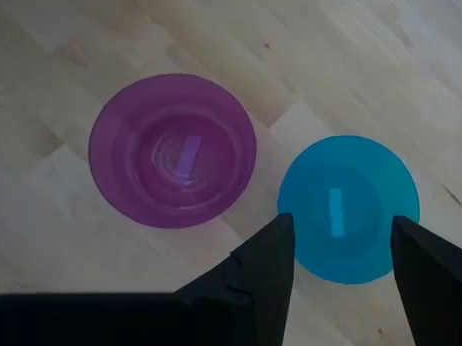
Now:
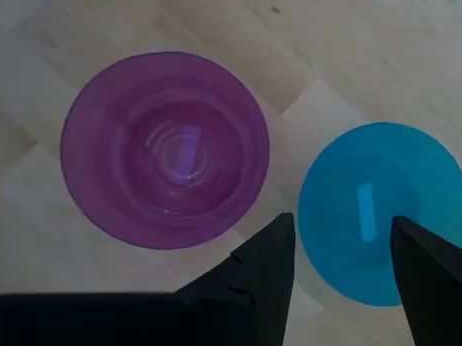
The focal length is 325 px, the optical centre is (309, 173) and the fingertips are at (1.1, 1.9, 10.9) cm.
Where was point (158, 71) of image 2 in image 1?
[170, 89]
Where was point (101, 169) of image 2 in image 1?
[118, 165]
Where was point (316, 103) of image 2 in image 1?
[296, 120]
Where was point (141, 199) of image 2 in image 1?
[147, 192]
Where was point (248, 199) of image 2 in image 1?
[235, 195]
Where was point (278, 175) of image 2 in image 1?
[261, 176]
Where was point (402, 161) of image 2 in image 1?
[365, 169]
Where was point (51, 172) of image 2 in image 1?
[74, 168]
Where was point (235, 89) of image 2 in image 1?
[232, 105]
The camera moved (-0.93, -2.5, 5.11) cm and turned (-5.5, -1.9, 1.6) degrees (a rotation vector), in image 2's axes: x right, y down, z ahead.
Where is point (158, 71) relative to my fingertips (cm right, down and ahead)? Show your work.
In image 1: (170, 89)
Lens distortion: small
Without the rotation = (170, 89) rotated by (5.5, 1.9, -1.6) degrees = (176, 60)
Disparity in x = 176 - 158 = 18 px
Pixels from centre = 176 - 309 = -133 px
Depth = (focal length · move right - pixels from centre · move ahead) / disparity = (325 · (-0.93) - (-133) · 5.11) / 18 = (-302.25 - (-679.63)) / 18 = 377.38 / 18 = 21.0 cm
Right of the camera = (x - centre x) · depth / focal length = (158 - 309) · 21.0 / 325 = -9.8 cm
Down from the camera = (y - centre y) · depth / focal length = (71 - 173) · 21.0 / 325 = -6.6 cm
From the fingertips = (right, down, depth) - fingertips = (-9.8, -6.6, 21.0) - (1.1, 1.9, 10.9) = (-10.9, -8.5, 10.1) cm
Between the fingers? no
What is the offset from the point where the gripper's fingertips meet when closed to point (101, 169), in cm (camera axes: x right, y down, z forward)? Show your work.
In image 1: (118, 165)
Lens distortion: small
Without the rotation = (118, 165) rotated by (5.5, 1.9, -1.6) degrees = (131, 139)
Disparity in x = 131 - 101 = 30 px
Pixels from centre = 131 - 309 = -178 px
Depth = (focal length · move right - pixels from centre · move ahead) / disparity = (325 · (-0.93) - (-178) · 5.11) / 30 = (-302.25 - (-909.58)) / 30 = 607.33 / 30 = 20.2 cm
Right of the camera = (x - centre x) · depth / focal length = (101 - 309) · 20.2 / 325 = -12.9 cm
Down from the camera = (y - centre y) · depth / focal length = (169 - 173) · 20.2 / 325 = -0.2 cm
From the fingertips = (right, down, depth) - fingertips = (-12.9, -0.2, 20.2) - (1.1, 1.9, 10.9) = (-14.0, -2.1, 9.3) cm
Between the fingers? no
